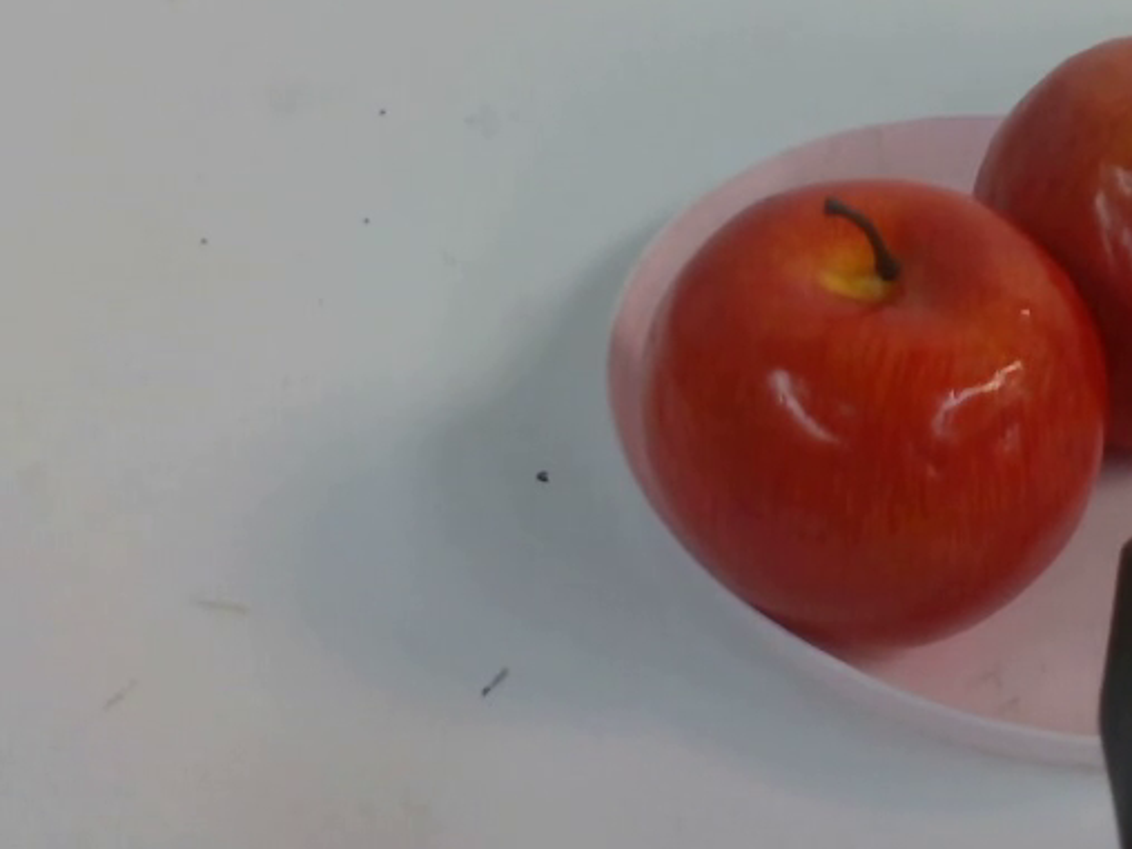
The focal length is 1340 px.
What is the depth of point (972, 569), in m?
0.210
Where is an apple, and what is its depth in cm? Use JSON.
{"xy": [874, 391], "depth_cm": 20.1}
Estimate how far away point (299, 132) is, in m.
0.385
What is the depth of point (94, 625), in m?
0.259
